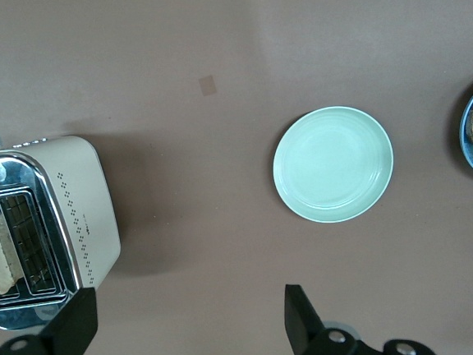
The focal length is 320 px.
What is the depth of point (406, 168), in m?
0.55
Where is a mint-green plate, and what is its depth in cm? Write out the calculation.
Position in the image: (334, 163)
Endpoints: (289, 208), (376, 121)
Size in the image = sqrt((376 - 289)**2 + (208 - 121)**2) = 123 px
Real size ~ 20.2 cm
Distance = focal length * real size / size in the image = 320 * 20.2 / 123 = 52.6 cm
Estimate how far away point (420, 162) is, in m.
0.55
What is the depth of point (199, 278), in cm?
61.6
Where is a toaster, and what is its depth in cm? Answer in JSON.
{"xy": [34, 228], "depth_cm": 41.7}
